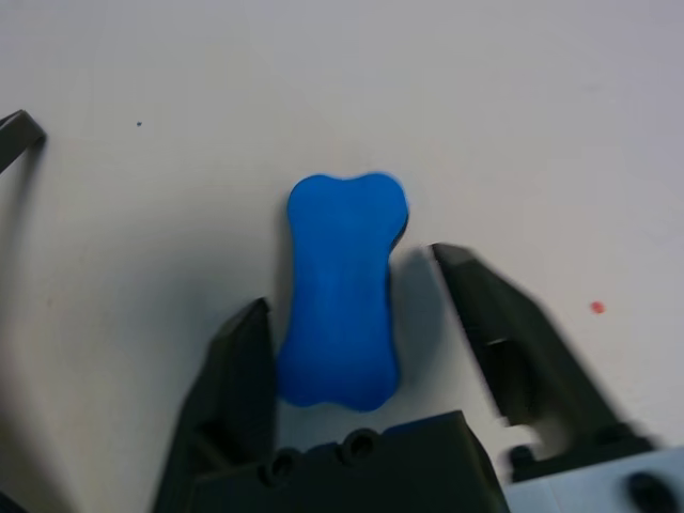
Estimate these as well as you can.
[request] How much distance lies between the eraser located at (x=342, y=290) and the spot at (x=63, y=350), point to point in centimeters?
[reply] 10.4
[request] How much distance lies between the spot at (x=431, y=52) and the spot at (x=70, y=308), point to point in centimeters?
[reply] 16.4
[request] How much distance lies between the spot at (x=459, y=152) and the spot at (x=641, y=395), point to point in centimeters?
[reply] 10.2
